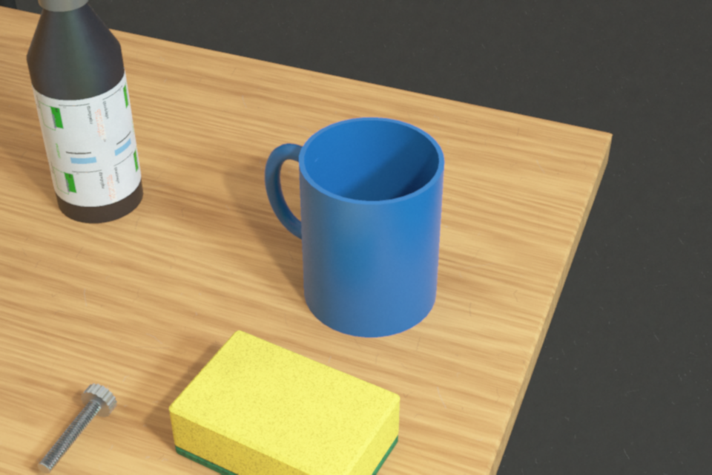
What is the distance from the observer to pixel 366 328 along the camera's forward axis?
68.1cm

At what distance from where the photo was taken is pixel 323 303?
2.241 feet

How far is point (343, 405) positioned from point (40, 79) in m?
0.281

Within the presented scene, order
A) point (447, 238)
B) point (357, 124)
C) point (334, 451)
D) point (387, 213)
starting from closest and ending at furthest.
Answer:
point (334, 451), point (387, 213), point (357, 124), point (447, 238)

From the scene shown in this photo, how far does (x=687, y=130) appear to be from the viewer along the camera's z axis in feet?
6.776

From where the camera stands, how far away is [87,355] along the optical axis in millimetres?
675

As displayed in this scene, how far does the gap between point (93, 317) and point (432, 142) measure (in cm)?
23.2

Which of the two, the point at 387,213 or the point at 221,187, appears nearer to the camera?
the point at 387,213

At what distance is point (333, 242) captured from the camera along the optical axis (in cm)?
64.5

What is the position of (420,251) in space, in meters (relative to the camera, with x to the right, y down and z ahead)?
(0.037, 0.008, 0.656)

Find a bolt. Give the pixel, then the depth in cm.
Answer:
(94, 406), 62.9 cm

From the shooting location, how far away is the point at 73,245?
0.750 meters

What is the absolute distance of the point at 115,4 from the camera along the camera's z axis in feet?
7.919

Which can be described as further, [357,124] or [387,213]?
[357,124]

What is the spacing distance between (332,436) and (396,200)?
132 mm

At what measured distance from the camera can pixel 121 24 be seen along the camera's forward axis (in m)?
2.351

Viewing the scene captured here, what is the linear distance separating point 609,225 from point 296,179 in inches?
45.40

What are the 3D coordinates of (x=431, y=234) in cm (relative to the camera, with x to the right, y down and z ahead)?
(4.3, -0.1, 65.7)
